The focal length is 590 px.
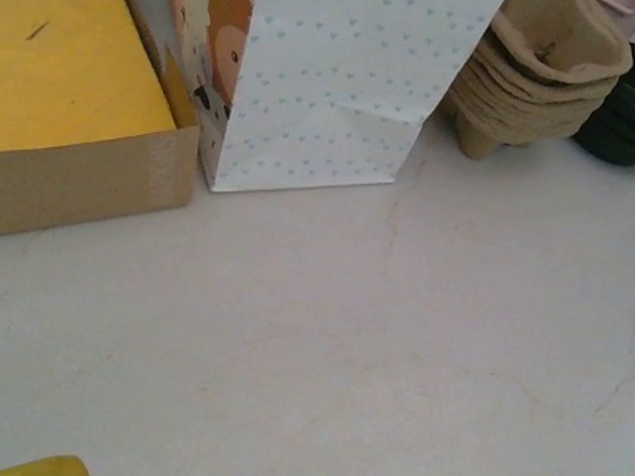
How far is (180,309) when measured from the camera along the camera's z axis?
27.7cm

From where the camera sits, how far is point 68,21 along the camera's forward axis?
334 mm

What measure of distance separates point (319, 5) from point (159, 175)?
0.352 feet

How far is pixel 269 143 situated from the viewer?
30.2 centimetres

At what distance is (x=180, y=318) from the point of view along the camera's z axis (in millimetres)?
275

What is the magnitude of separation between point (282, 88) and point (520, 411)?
0.656 ft

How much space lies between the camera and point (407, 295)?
1.033ft

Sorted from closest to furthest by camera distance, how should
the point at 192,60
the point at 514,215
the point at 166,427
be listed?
1. the point at 166,427
2. the point at 192,60
3. the point at 514,215

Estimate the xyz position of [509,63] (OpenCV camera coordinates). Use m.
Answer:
(0.107, -0.097, 0.322)

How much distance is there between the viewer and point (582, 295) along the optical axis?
0.349 m

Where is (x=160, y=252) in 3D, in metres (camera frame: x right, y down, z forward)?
(-0.077, 0.008, 0.292)

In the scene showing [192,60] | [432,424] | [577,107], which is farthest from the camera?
[577,107]

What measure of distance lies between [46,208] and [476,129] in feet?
0.818

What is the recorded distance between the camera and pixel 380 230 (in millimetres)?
336

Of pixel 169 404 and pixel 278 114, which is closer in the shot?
pixel 169 404

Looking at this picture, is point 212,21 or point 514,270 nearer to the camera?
point 212,21

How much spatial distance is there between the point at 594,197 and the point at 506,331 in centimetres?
14.9

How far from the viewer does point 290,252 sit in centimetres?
31.1

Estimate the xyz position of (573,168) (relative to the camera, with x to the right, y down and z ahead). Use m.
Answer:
(0.187, -0.051, 0.418)

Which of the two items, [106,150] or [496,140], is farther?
[496,140]

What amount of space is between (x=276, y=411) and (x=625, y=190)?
315 millimetres

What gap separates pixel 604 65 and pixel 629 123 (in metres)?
0.065

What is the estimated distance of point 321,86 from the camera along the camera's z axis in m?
0.279
